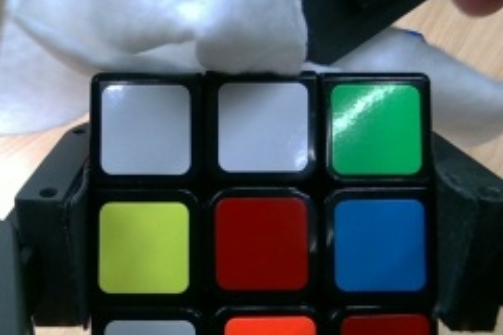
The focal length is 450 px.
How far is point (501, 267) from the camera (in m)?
0.07
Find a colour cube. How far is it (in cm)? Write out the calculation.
Location: (262, 238)
Edge pixels: (90, 233), (433, 233)
Size in the image = 433 − 90 = 343 px
Actual size ≈ 6.0 cm
Depth = focal length × actual size ÷ size in the image = 450 × 6.0 ÷ 343 = 7.9 cm
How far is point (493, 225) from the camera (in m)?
0.07
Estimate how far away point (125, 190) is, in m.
0.08
